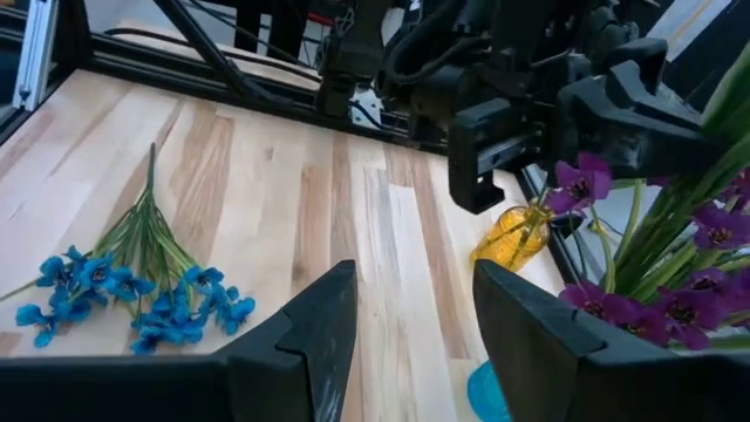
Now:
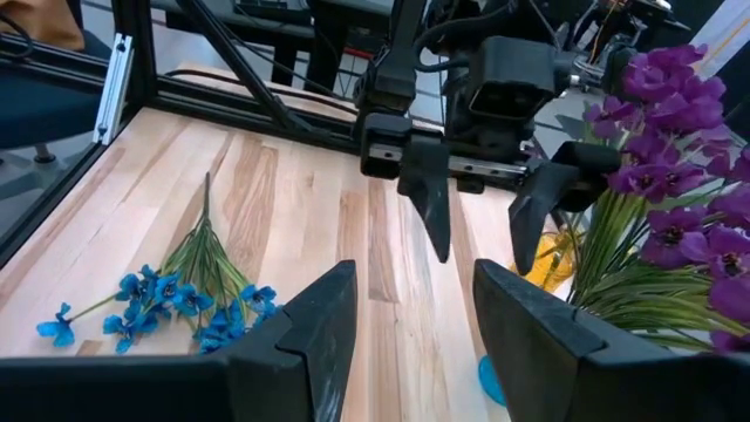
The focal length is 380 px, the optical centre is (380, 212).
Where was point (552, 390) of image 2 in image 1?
on the gripper
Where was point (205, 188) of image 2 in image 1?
[150, 160]
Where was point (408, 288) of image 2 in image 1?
[373, 266]
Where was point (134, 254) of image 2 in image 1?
[63, 235]
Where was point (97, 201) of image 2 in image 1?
[18, 174]
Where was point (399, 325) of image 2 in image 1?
[362, 304]
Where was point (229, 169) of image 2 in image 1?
[177, 140]
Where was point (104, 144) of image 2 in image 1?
[28, 110]
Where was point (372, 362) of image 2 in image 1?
hidden
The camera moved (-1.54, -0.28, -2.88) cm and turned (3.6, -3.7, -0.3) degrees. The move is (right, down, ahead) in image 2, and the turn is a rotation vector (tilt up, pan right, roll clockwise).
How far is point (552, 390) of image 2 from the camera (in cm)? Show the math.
Match in image 1: it moves with the camera, so can't triangulate
Estimated depth ≈ 7.2 cm
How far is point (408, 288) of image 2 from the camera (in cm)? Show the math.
Match in image 1: (373, 266)
Lens distortion: small
With the camera's turn undone = (373, 266) rotated by (-3.6, 3.7, 0.3) degrees = (397, 291)
Disparity in x = 397 − 408 = -11 px
Pixels from centre = 397 − 380 = 17 px
Depth = (focal length × move right − pixels from centre × move ahead) / disparity = (380 × (-1.54) − 17 × (-2.88)) / (-11) = (-585.2 − (-48.96)) / (-11) = -536.24 / (-11) = 48.7 cm
